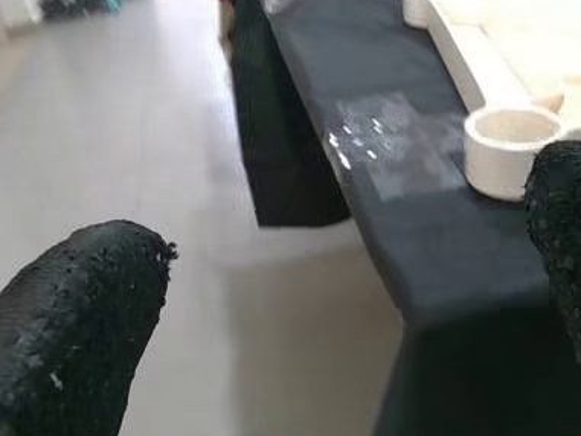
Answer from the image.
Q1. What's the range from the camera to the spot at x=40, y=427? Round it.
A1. 6 centimetres.

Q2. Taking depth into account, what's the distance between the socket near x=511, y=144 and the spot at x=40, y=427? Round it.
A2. 34 centimetres.

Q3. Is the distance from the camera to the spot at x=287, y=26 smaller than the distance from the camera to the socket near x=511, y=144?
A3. No.

